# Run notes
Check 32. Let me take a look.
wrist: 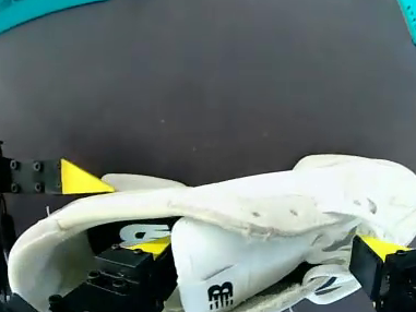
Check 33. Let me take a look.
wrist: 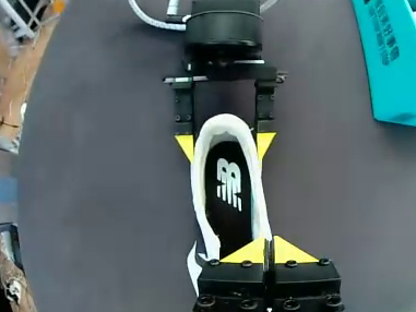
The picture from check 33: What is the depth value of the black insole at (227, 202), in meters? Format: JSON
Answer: {"answer_m": 0.259}
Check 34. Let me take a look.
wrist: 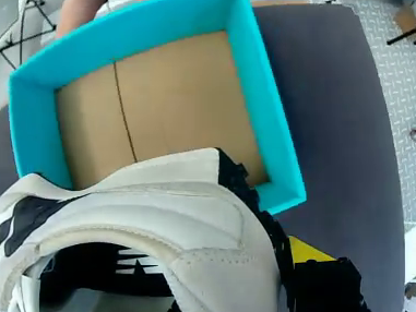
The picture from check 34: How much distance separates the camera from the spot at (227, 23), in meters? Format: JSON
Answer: {"answer_m": 0.345}
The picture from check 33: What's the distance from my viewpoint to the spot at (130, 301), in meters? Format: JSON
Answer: {"answer_m": 0.288}
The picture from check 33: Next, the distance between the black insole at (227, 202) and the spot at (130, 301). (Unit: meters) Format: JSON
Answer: {"answer_m": 0.227}
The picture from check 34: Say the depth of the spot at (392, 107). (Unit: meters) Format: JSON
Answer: {"answer_m": 1.172}
